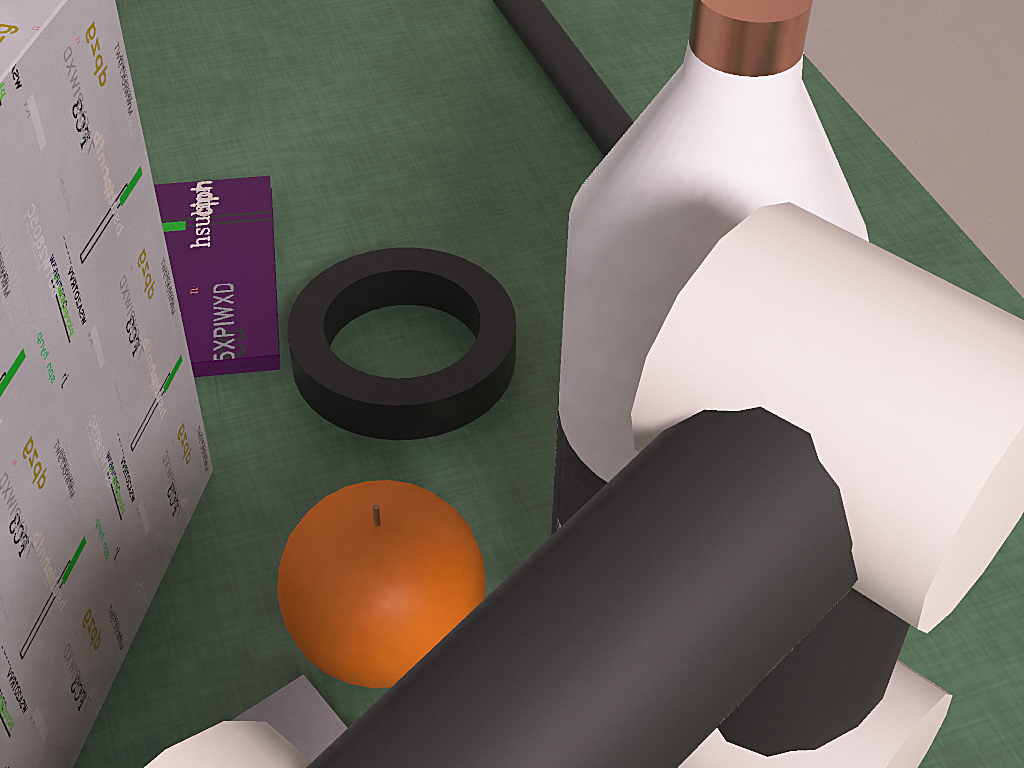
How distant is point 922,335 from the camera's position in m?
0.285

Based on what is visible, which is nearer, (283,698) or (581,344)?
(581,344)

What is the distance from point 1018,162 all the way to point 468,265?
1.536 meters

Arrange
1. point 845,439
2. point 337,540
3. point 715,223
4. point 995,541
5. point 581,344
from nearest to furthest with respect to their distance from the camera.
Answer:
1. point 845,439
2. point 995,541
3. point 715,223
4. point 581,344
5. point 337,540

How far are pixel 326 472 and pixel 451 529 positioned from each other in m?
0.124

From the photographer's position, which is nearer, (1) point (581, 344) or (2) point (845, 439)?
(2) point (845, 439)

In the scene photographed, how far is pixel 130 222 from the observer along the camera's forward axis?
52.3 cm

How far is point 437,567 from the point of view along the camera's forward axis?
53.8cm

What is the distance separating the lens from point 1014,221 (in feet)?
6.401

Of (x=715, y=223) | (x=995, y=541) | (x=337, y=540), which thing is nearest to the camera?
(x=995, y=541)

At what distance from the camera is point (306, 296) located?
0.705 m

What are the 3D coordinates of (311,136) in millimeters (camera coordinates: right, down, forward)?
(-117, -144, 835)

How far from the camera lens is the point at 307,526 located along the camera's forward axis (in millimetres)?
552

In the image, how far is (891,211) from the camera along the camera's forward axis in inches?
31.32

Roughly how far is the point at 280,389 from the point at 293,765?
42.1 centimetres

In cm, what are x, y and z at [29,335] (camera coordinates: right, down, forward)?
(-15.5, -1.6, 46.0)

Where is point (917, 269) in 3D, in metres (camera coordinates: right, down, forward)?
(0.087, -0.025, 0.308)

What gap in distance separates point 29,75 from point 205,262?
1.022 feet

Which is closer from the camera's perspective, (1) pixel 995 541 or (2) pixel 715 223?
(1) pixel 995 541

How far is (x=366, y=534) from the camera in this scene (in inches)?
21.20

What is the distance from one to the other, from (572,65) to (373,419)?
0.955 feet

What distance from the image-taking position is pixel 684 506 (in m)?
0.284

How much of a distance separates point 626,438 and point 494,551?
20.6cm
